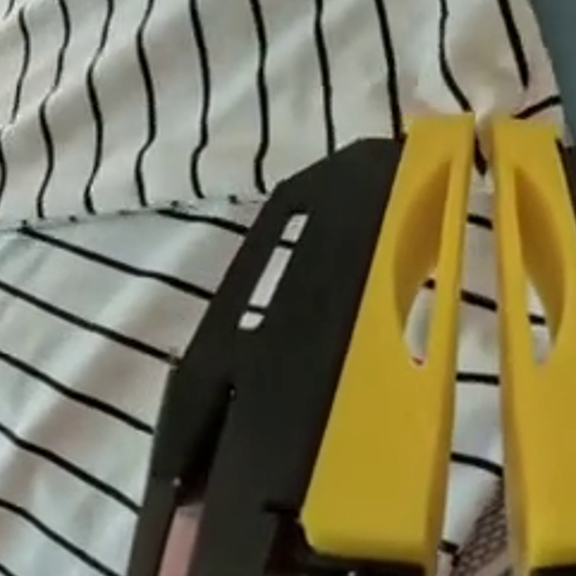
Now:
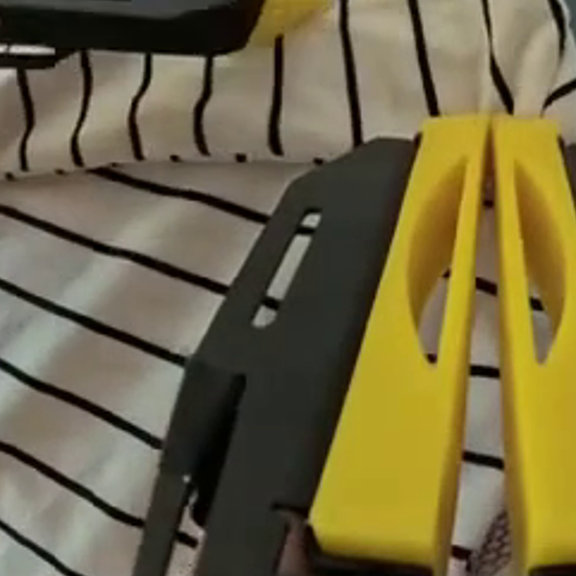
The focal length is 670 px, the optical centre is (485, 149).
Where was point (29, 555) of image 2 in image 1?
[63, 552]
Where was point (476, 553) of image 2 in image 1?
[463, 550]
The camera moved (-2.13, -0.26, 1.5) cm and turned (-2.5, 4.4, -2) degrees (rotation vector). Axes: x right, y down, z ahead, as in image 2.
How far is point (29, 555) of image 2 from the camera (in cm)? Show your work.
Same point in image 1: (63, 552)
Lens distortion: too large to triangulate
Depth ≈ 16.4 cm
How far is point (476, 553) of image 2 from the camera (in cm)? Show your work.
Same point in image 1: (463, 550)
Lens distortion: too large to triangulate
Depth ≈ 16.5 cm
